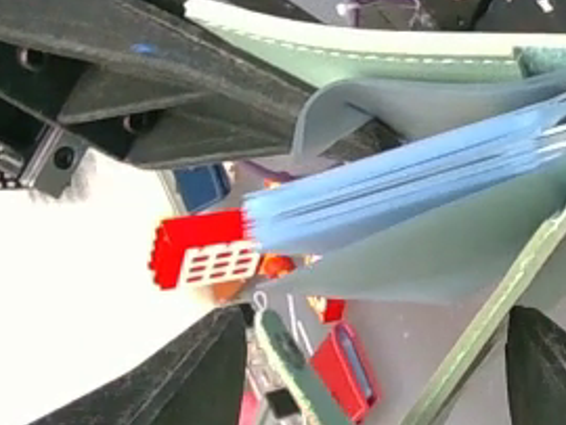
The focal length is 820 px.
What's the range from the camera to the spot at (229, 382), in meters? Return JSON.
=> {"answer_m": 0.133}
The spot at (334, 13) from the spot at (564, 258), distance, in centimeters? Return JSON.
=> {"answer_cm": 55.1}
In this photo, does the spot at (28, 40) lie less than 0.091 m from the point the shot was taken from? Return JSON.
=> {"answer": false}
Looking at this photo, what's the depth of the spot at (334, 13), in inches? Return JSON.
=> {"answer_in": 26.0}
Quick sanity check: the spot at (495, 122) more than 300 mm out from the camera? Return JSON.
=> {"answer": false}
